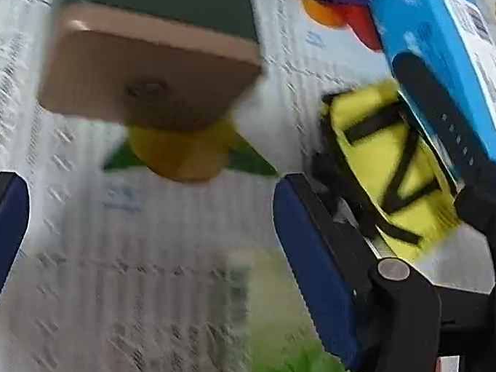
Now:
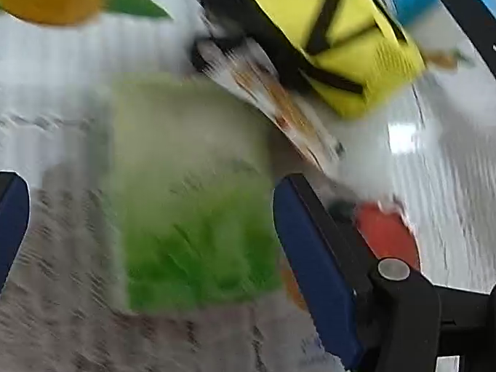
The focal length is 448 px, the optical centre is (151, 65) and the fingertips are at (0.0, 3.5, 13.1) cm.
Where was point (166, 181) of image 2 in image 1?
[285, 330]
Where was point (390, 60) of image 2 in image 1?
[444, 212]
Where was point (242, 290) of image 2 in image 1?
out of view
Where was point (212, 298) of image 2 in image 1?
out of view
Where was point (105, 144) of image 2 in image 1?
[238, 298]
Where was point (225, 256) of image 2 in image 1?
out of view
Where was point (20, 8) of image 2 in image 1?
[156, 162]
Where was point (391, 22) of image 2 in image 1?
[447, 176]
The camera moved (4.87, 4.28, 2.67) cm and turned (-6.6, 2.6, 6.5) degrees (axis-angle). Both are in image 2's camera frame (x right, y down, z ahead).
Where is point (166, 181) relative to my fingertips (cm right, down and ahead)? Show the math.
In image 1: (285, 330)
Lens distortion: too large to triangulate
Depth ≈ 12.6 cm
Right of the camera = (x - centre x) × depth / focal length = (166 - 151) × 12.6 / 448 = 0.4 cm
Down from the camera = (y - centre y) × depth / focal length = (181 - 65) × 12.6 / 448 = 3.3 cm
From the fingertips = (right, down, depth) - fingertips = (0.4, 3.3, 12.6) - (0.0, 3.5, 13.1) = (0.4, -0.2, -0.5) cm
Between the fingers? yes
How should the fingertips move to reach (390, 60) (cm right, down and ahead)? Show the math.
In image 1: (444, 212)
Lens distortion: too large to triangulate
Depth ≈ 18.2 cm
Right of the camera ≈ 10.9 cm
Down from the camera ≈ -0.2 cm
From the fingertips = (right, down, depth) - fingertips = (10.9, -0.2, 18.2) - (0.0, 3.5, 13.1) = (10.9, -3.7, 5.1) cm
Between the fingers? no
